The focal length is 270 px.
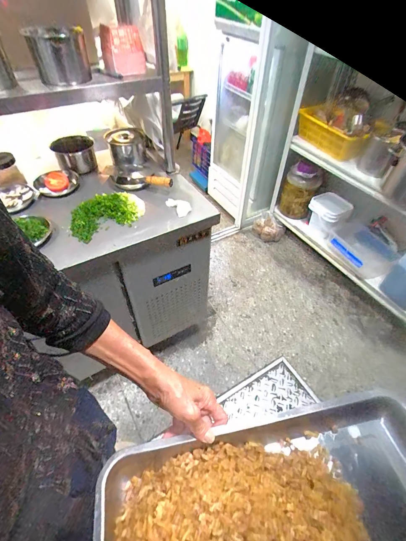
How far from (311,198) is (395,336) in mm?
923

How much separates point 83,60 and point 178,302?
0.824 metres

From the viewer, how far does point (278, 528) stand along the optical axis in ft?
1.071

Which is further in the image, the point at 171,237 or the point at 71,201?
the point at 71,201

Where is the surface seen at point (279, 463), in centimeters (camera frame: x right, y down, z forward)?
(11.7, 29.4, 41.6)

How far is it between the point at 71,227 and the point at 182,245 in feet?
1.056

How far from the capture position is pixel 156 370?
0.404m

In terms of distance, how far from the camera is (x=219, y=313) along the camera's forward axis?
5.000ft

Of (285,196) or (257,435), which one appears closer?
(257,435)

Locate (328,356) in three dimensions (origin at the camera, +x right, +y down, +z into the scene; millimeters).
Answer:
(626, 429, 1366)

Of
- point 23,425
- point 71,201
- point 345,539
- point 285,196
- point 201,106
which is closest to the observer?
point 23,425

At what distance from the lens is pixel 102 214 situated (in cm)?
80.6

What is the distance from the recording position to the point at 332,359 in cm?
135.8

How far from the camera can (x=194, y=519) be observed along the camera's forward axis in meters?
0.329

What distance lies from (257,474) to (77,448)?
24.7 cm

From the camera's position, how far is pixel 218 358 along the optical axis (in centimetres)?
134.8

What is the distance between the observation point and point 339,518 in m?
0.364

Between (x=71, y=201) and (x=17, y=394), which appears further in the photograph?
(x=71, y=201)

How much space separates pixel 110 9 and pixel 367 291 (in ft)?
5.448

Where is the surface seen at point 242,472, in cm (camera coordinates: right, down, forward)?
(5.5, 28.0, 38.0)

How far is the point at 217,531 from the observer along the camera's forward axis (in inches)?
12.56

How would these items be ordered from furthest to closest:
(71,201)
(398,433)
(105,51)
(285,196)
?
1. (285,196)
2. (71,201)
3. (105,51)
4. (398,433)

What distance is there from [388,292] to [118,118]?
5.589 feet
